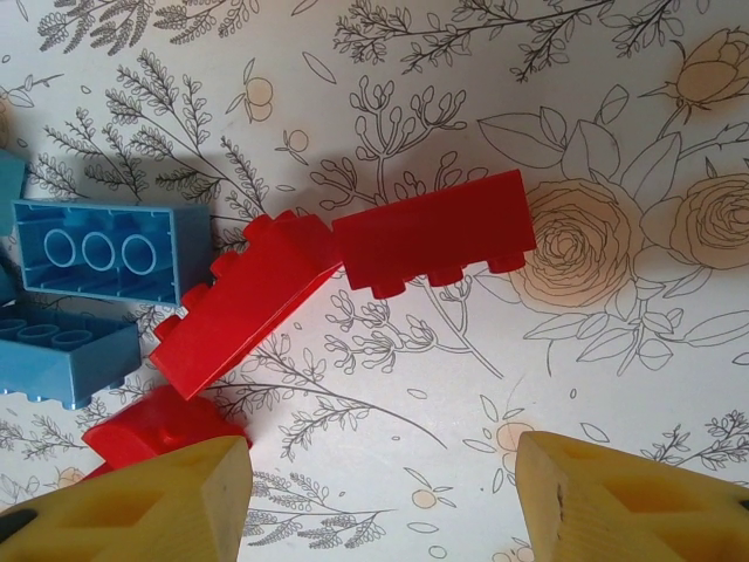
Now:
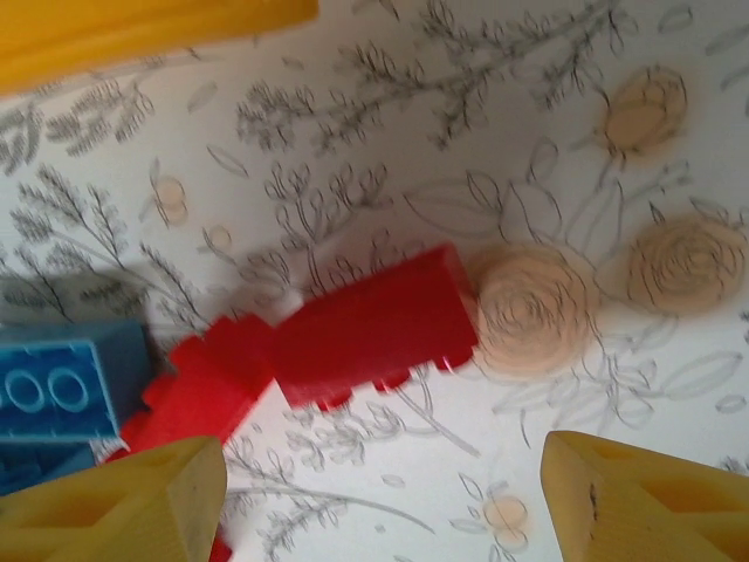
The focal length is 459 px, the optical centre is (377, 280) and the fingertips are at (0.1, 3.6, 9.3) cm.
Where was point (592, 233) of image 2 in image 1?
[646, 179]
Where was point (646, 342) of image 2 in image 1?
[678, 289]
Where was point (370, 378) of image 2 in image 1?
[427, 272]
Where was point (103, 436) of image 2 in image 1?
[163, 302]
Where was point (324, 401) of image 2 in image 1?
[379, 289]
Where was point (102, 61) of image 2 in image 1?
out of view
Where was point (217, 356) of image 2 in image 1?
[285, 238]
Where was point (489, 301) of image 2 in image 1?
[539, 232]
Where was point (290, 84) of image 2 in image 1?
[391, 5]
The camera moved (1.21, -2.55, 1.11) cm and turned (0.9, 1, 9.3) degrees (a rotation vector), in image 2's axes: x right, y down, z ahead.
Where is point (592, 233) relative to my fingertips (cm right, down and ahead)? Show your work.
In image 1: (646, 179)
Lens distortion: small
Corrected for the turn = (646, 179) rotated by (-0.9, -1, -9.3) degrees = (615, 147)
Shift in y = 147 - 233 = -86 px
Pixels from centre = 147 - 280 = -133 px
Depth = (focal length * move down - pixels from centre * move ahead) / shift = (459 * (-2.55) - (-133) * 1.11) / (-86) = (-1170.45 - (-147.63)) / (-86) = -1022.82 / (-86) = 11.9 cm
Right of the camera = (x - centre x) * depth / focal length = (592 - 377) * 11.9 / 459 = 5.6 cm
Down from the camera = (y - centre y) * depth / focal length = (233 - 280) * 11.9 / 459 = -1.2 cm
From the fingertips = (right, down, depth) - fingertips = (5.6, -1.2, 11.9) - (0.1, 3.6, 9.3) = (5.5, -4.8, 2.6) cm
Between the fingers? no
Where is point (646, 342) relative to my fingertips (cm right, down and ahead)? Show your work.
In image 1: (678, 289)
Lens distortion: small
Corrected for the turn = (678, 289) rotated by (-0.9, -1, -9.3) degrees = (665, 248)
Shift in y = 248 - 342 = -94 px
Pixels from centre = 248 - 280 = -32 px
Depth = (focal length * move down - pixels from centre * move ahead) / shift = (459 * (-2.55) - (-32) * 1.11) / (-94) = (-1170.45 - (-35.52)) / (-94) = -1134.93 / (-94) = 12.1 cm
Right of the camera = (x - centre x) * depth / focal length = (646 - 377) * 12.1 / 459 = 7.1 cm
Down from the camera = (y - centre y) * depth / focal length = (342 - 280) * 12.1 / 459 = 1.6 cm
From the fingertips = (right, down, depth) - fingertips = (7.1, 1.6, 12.1) - (0.1, 3.6, 9.3) = (7.0, -2.0, 2.8) cm
Between the fingers? no
